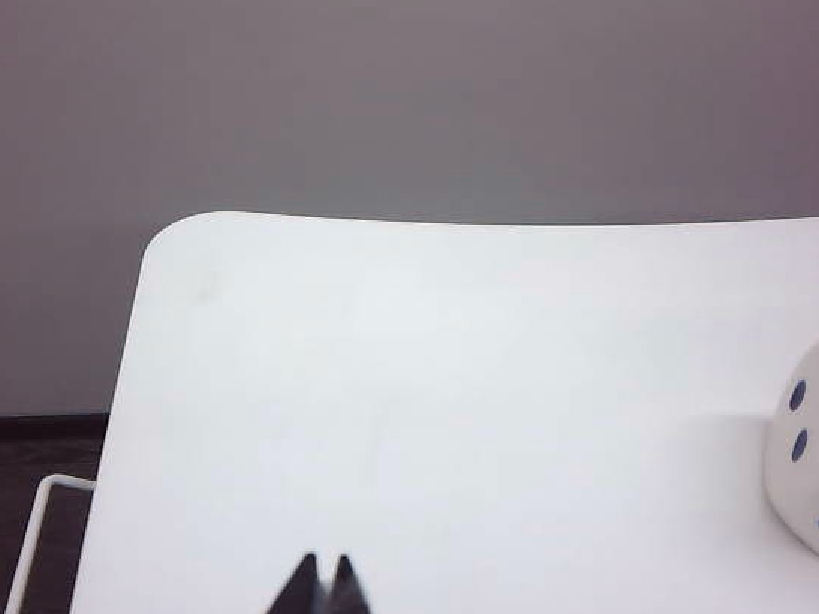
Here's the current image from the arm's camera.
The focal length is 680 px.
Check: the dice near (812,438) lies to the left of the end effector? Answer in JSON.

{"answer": false}

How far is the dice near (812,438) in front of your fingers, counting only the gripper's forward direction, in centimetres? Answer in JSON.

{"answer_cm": 16.4}

